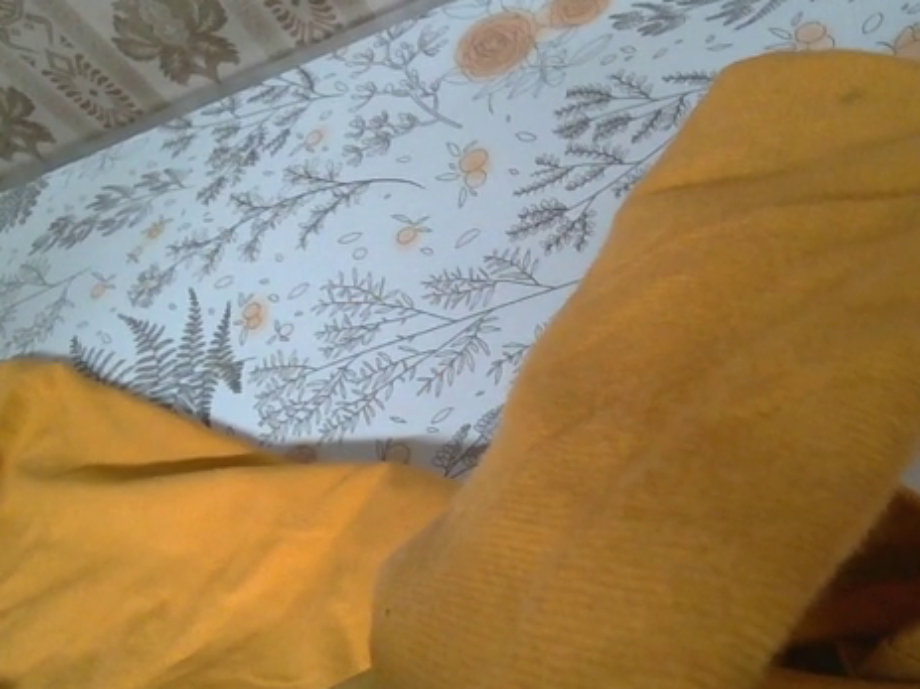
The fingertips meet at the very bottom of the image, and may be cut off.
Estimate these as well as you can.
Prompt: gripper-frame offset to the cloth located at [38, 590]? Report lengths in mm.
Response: left by 191 mm / down by 149 mm / forward by 187 mm

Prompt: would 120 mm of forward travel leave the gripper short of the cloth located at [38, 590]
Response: yes

